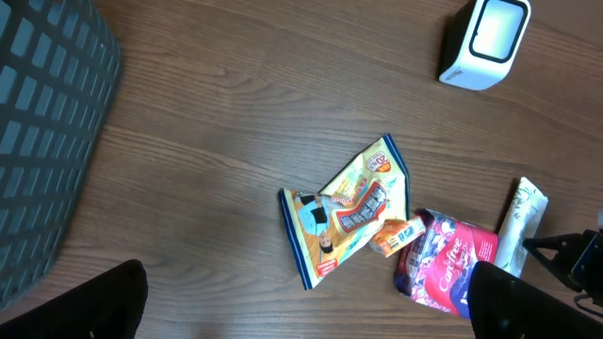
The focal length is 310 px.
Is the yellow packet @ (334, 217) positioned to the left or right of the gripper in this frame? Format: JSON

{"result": "right"}

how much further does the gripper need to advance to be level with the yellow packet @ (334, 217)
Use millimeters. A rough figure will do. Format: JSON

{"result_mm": 277}

